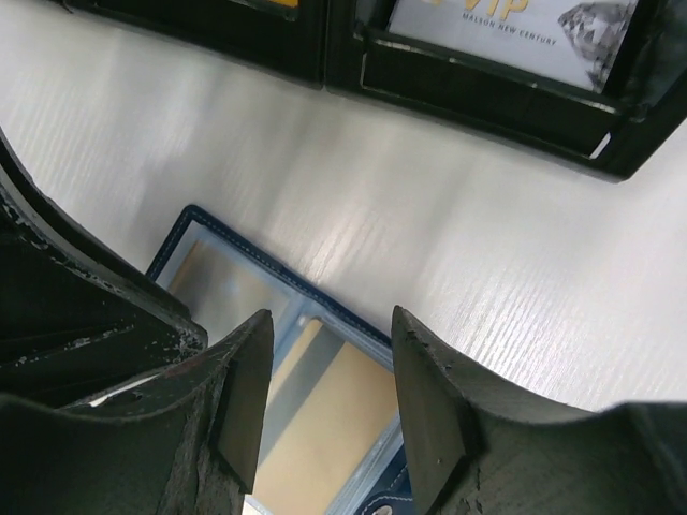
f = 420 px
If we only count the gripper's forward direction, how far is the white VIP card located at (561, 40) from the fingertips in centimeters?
9.4 cm
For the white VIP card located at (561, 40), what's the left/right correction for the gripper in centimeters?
right: 9.1 cm
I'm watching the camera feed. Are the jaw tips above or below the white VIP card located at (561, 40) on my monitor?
below
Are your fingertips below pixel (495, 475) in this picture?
no
